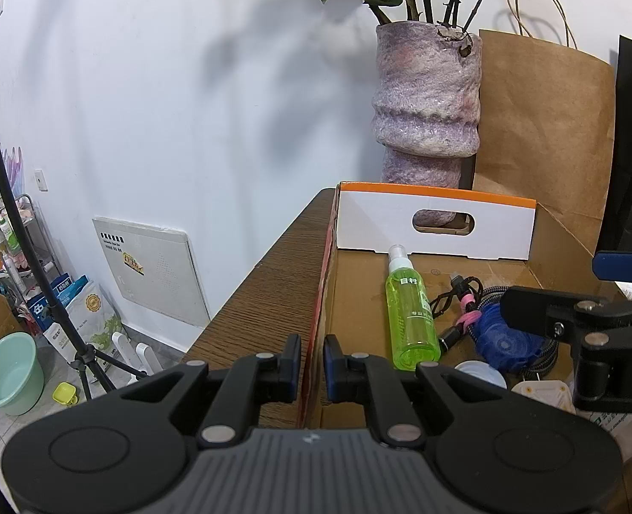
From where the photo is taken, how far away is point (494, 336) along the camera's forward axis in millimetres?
178

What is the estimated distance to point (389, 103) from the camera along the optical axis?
0.309 meters

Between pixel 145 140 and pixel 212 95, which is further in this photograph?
pixel 145 140

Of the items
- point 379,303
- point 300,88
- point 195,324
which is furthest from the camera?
point 195,324

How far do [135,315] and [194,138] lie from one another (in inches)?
30.91

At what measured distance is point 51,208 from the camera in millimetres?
925

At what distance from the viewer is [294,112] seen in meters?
0.474

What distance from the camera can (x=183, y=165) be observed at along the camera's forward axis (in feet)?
1.973

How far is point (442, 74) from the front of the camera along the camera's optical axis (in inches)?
10.44

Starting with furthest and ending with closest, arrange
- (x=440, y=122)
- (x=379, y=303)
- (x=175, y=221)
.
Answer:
(x=175, y=221) > (x=440, y=122) > (x=379, y=303)

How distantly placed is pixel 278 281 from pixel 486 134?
1.030 feet

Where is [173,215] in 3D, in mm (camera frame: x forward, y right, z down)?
(689, -334, -98)

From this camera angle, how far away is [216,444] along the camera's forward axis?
54 mm

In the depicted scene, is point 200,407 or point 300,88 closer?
point 200,407

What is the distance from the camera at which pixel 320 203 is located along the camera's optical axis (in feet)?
1.435

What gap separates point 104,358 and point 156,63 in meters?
0.646

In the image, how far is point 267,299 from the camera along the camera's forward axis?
0.271m

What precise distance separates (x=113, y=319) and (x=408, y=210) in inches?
47.32

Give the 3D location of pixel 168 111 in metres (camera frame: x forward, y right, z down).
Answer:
(0.544, -0.295, -0.294)

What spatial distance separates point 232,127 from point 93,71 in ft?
1.510

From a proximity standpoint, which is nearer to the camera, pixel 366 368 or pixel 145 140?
pixel 366 368

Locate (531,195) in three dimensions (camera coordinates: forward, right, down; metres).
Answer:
(0.338, 0.279, -0.081)

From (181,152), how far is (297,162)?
10.16 inches
